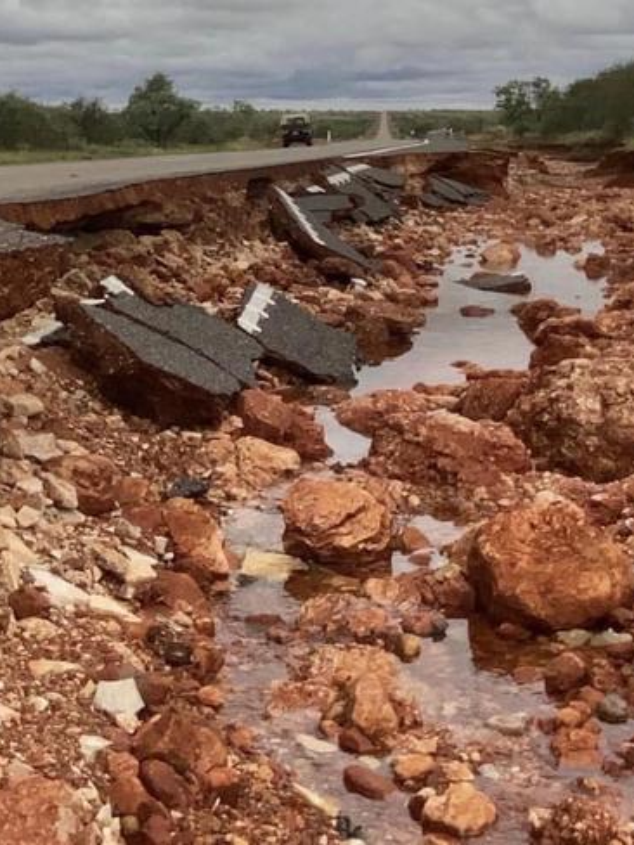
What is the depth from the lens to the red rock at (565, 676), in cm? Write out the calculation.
Opposite edges: (543, 673), (589, 673)
Physical size across the view ≈ 17.7 cm
Size in pixels = 589 − 543 = 46 px
Focal length ≈ 1100 px
Distance from the camera = focal length × physical size / size in pixels = 1100 × 17.7 / 46 = 423.3 cm
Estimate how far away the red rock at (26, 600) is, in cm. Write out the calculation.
Opposite edges: (7, 602), (49, 602)
Physical size across the view ≈ 15.3 cm
Size in pixels = 49 − 7 = 42 px
Distance from the camera = focal length × physical size / size in pixels = 1100 × 15.3 / 42 = 400.7 cm
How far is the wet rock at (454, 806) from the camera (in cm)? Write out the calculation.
Opposite edges: (420, 812), (497, 812)
Physical size across the view ≈ 23.8 cm
Size in pixels = 497 − 420 = 77 px
Distance from the camera = focal length × physical size / size in pixels = 1100 × 23.8 / 77 = 340.0 cm
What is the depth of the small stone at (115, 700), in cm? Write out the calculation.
Opposite edges: (93, 699), (143, 699)
Physical size across the view ≈ 17.0 cm
Size in pixels = 143 − 93 = 50 px
Distance from the camera = focal length × physical size / size in pixels = 1100 × 17.0 / 50 = 374.0 cm
